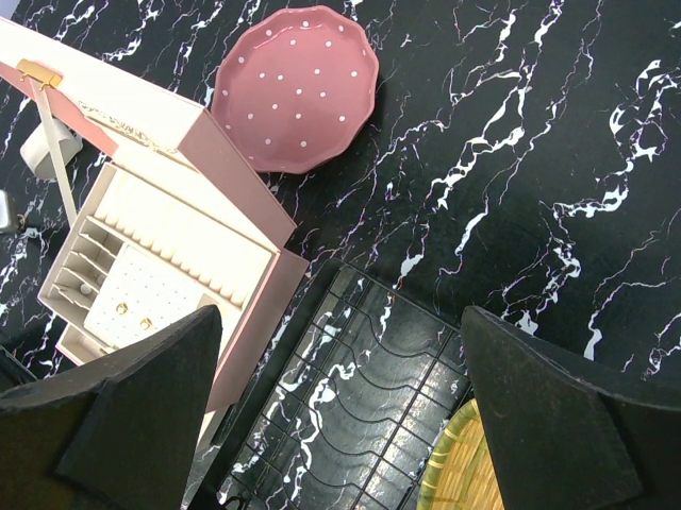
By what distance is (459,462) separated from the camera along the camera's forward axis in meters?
0.34

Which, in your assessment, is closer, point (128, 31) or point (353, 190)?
point (353, 190)

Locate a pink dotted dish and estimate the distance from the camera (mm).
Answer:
(296, 87), 470 mm

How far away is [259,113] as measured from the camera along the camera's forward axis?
1.571 feet

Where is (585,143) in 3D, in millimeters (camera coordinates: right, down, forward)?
(227, -109, 388)

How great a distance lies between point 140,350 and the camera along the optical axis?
3.93 inches

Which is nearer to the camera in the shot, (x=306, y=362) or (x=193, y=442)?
(x=193, y=442)

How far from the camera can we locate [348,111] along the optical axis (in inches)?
17.62

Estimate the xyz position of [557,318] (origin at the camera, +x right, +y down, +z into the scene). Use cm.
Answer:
(19.3, 5.3, 37.6)

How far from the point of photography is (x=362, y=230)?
43.7cm

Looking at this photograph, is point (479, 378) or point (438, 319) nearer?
point (479, 378)

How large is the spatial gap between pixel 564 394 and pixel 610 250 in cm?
35.3

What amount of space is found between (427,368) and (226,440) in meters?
0.23

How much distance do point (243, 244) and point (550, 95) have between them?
33.2cm

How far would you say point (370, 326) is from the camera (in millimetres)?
422

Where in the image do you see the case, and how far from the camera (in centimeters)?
(160, 255), 42.0 centimeters

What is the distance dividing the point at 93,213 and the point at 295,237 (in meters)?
0.22

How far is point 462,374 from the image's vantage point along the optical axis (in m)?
0.39

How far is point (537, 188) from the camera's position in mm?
395
